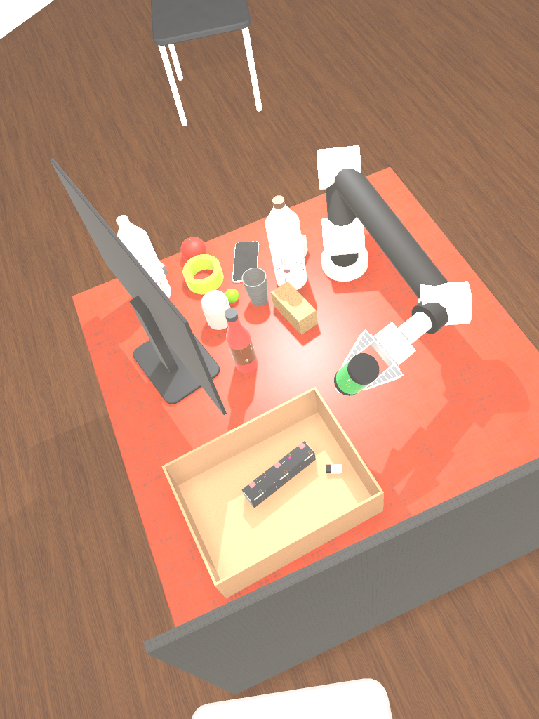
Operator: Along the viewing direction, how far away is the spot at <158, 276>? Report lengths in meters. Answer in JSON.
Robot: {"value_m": 1.79}
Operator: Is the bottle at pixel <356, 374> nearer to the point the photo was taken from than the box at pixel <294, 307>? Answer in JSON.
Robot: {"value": true}
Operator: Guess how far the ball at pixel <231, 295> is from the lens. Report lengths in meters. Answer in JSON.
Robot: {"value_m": 1.81}
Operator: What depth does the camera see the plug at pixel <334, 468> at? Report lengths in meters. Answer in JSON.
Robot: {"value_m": 1.52}
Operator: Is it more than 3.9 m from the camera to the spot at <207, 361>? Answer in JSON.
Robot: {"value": false}
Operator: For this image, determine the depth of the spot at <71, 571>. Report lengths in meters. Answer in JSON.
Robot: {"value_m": 2.11}
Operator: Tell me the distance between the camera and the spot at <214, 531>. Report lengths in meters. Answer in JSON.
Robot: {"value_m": 1.49}
